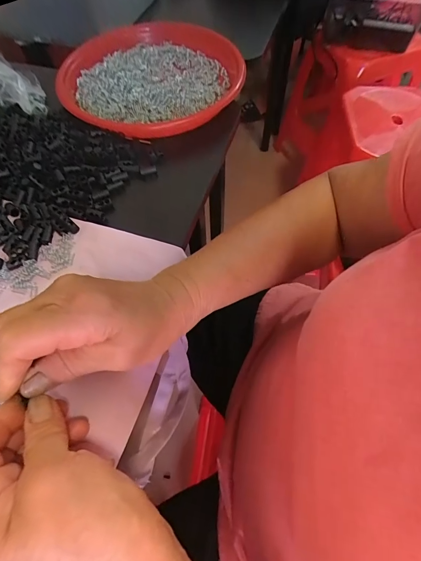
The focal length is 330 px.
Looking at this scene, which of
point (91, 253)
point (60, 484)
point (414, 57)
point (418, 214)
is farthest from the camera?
point (414, 57)

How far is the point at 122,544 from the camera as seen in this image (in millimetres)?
159

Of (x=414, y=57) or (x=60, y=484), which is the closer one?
(x=60, y=484)

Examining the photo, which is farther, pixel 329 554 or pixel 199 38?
pixel 199 38

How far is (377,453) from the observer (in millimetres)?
165

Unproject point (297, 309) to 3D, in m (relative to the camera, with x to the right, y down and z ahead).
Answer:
(0.116, 0.038, 0.440)

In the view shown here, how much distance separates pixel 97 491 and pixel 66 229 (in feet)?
0.776

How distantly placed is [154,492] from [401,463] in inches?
33.09

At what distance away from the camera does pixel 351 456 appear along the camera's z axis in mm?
174

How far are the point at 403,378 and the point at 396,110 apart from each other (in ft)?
3.097

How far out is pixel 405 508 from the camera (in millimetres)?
147

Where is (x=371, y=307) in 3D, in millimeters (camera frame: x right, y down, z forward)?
(98, 17, 202)

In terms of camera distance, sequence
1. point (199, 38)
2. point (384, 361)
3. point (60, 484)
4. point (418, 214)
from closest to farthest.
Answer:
point (60, 484) < point (384, 361) < point (418, 214) < point (199, 38)

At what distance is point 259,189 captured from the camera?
1667 mm

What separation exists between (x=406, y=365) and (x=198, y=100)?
38.4 centimetres

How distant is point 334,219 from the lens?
0.990 feet

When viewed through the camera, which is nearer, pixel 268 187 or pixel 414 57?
pixel 414 57

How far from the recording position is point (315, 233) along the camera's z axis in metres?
0.303

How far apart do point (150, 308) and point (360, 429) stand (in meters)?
0.138

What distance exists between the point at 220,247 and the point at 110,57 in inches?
14.49

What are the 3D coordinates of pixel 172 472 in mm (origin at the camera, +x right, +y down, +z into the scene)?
(-99, 503, 862)

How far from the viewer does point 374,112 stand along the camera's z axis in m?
0.873

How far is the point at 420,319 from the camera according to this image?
0.588ft
